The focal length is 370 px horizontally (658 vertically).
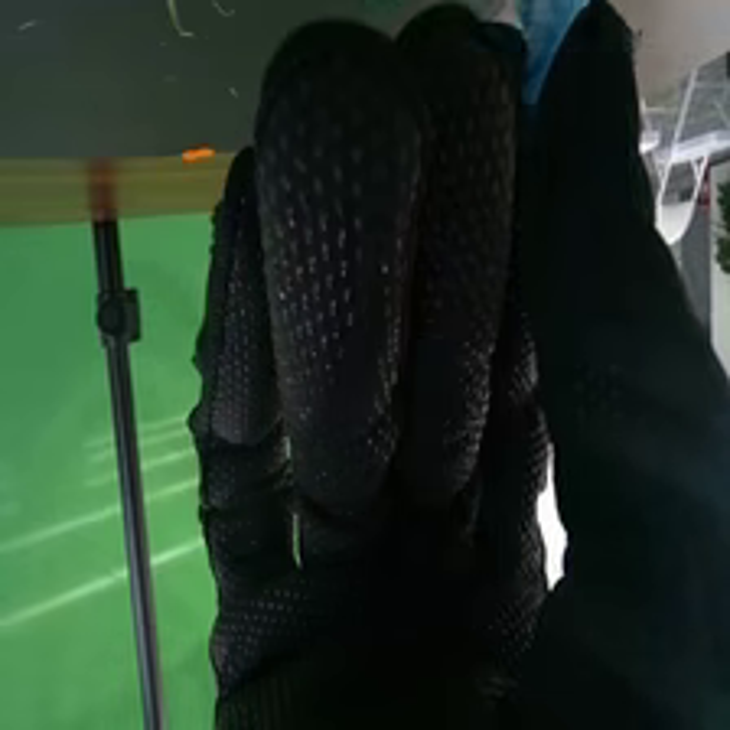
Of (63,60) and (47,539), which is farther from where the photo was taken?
(47,539)

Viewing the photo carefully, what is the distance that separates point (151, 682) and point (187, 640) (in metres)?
0.864

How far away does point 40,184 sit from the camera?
27.0 centimetres

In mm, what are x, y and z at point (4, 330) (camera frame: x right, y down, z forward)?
(-949, -47, 955)

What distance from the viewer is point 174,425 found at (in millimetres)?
1102

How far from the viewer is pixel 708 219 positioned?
3564 mm

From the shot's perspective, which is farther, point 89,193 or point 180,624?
point 180,624

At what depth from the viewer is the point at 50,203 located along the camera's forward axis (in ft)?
0.986

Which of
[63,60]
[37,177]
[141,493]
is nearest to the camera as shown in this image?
[63,60]

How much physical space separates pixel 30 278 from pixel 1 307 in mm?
75

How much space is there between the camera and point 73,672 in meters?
1.041

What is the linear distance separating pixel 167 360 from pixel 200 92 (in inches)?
39.81

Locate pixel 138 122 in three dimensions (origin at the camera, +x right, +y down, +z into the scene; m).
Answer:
(-0.143, -0.084, 0.227)

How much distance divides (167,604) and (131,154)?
3.560 ft

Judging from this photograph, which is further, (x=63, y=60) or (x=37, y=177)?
(x=37, y=177)

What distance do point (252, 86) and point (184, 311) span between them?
1.004 m

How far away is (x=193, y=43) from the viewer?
0.185m

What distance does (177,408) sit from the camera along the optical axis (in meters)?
1.104

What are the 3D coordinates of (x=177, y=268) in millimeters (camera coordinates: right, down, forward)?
(-569, -157, 1092)

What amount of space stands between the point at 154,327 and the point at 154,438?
18.5cm

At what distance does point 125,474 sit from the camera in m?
0.374

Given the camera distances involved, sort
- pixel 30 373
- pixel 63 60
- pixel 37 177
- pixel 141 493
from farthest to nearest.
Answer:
pixel 30 373, pixel 141 493, pixel 37 177, pixel 63 60

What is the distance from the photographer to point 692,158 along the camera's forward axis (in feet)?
7.555
